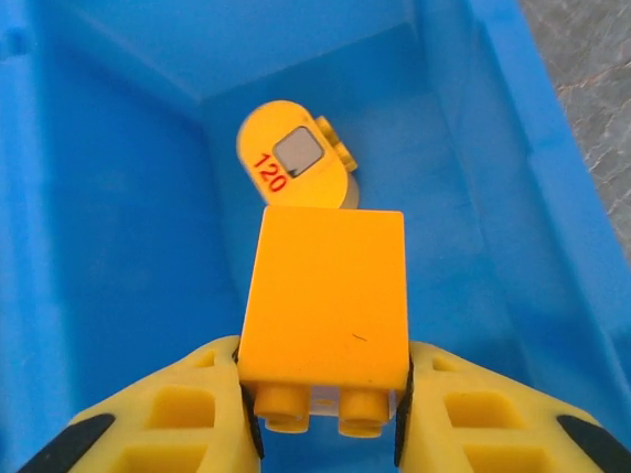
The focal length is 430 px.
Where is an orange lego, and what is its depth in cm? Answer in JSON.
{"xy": [324, 348], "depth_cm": 7.9}
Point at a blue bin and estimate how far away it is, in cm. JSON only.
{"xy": [126, 62], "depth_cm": 18.7}
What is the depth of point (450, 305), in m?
0.199
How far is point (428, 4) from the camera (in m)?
0.164
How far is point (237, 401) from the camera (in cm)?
6.7
